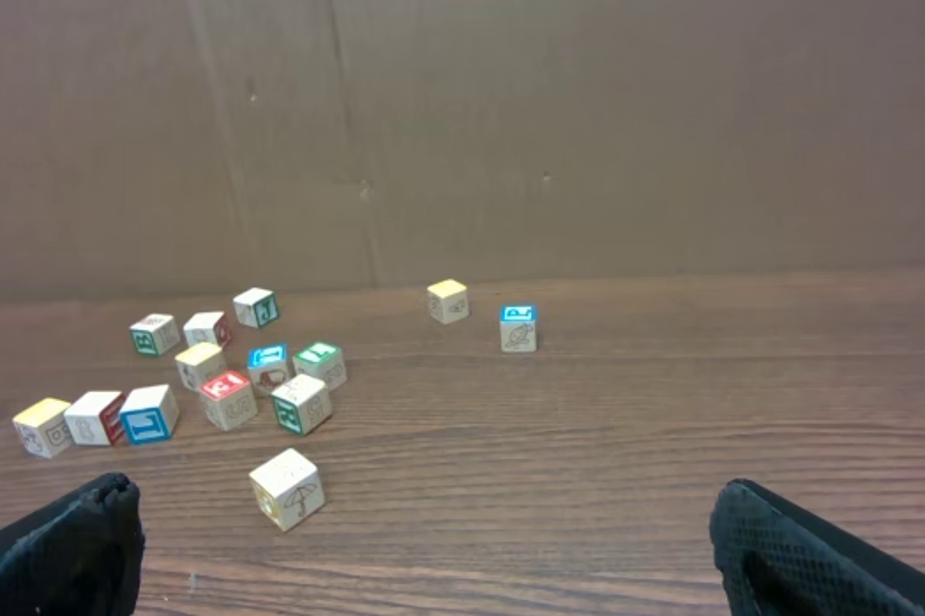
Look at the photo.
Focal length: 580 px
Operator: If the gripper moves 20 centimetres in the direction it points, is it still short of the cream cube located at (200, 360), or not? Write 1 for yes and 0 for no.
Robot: 1
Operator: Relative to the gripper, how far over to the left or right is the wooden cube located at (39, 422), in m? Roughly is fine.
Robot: 0.30 metres to the left
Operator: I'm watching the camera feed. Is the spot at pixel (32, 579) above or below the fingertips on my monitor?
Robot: below
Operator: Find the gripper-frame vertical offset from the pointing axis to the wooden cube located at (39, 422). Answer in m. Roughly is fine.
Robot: 0.19 metres down
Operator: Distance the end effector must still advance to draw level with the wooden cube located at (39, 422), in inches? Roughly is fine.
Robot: roughly 11 inches
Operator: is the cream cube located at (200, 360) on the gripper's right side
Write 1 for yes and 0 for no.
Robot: 0
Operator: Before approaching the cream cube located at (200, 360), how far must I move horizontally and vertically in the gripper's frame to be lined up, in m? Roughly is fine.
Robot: 0.20 metres to the left and 0.18 metres down
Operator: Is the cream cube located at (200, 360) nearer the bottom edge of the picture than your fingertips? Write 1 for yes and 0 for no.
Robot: 0
